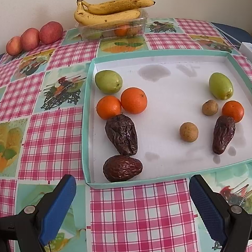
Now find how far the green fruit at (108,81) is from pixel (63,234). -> The vector from pixel (63,234) to the green fruit at (108,81) has a length of 0.219 metres.
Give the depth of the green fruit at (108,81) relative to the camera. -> The green fruit at (108,81) is at a depth of 0.236 metres.
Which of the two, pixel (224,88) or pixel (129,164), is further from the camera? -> Of pixel (224,88) and pixel (129,164), the more distant from the viewpoint is pixel (224,88).
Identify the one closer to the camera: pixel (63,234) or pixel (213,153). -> When pixel (63,234) and pixel (213,153) are compared by distance to the camera, the closer is pixel (63,234).
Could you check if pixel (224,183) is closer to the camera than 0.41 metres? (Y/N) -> Y.
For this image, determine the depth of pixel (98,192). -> Pixel (98,192) appears at a camera distance of 0.184 metres.
